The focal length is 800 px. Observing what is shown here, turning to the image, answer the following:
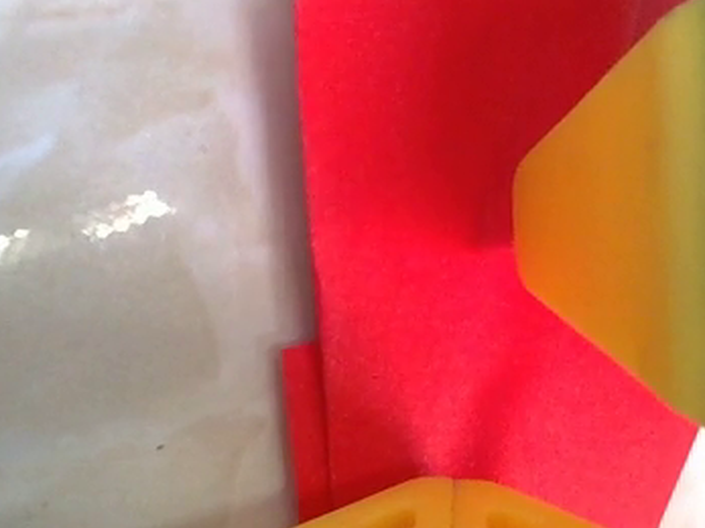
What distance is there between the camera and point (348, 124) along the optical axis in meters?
0.090

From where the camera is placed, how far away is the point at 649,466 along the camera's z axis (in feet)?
0.394

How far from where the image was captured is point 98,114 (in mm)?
78

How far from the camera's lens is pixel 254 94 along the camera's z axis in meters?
0.087

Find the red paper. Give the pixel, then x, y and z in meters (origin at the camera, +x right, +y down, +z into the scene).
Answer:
[462,139], at (0.014, -0.016, 0.099)

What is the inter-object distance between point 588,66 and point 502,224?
0.029 meters

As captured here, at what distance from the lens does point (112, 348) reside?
79mm

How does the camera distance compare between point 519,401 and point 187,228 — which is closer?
point 187,228

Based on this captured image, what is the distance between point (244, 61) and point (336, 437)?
0.138ft

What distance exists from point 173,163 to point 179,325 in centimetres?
1.6

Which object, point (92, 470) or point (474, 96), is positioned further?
point (474, 96)

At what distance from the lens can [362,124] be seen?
9.1cm

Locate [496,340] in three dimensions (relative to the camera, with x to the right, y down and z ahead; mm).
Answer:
(19, 10, 103)

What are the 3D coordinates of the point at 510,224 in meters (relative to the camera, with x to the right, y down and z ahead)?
(0.021, -0.005, 0.104)

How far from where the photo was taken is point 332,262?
0.090m

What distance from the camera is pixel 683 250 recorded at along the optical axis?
0.050 m
